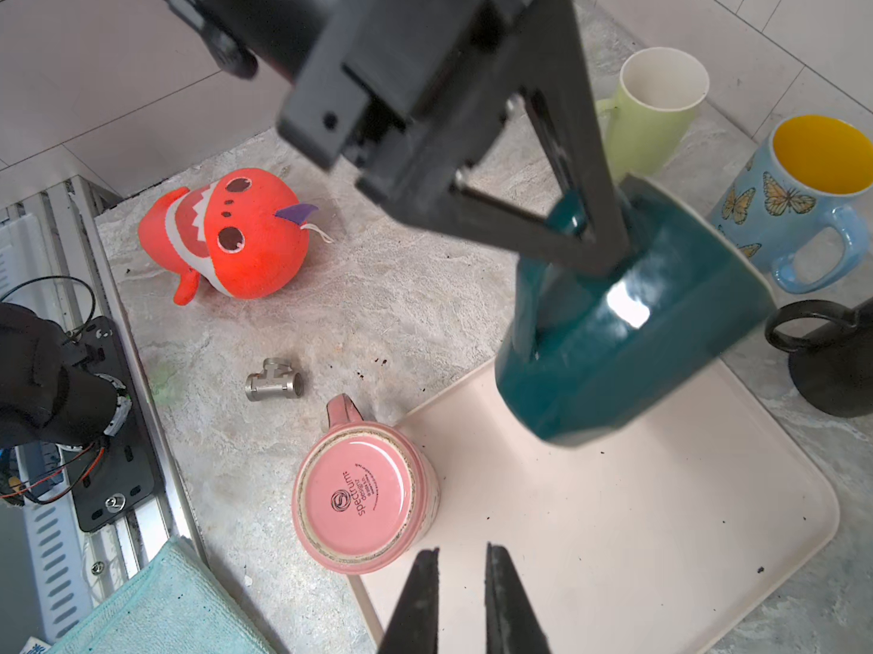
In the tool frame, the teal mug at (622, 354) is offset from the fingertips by 2.6 inches right, 0.4 inches up and 3.2 inches forward.
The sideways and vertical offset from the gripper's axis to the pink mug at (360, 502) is 2.4 inches left and 4.3 inches down.
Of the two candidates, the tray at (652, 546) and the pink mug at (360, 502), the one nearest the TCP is the pink mug.
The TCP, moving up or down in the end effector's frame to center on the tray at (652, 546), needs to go 8.1 inches down.
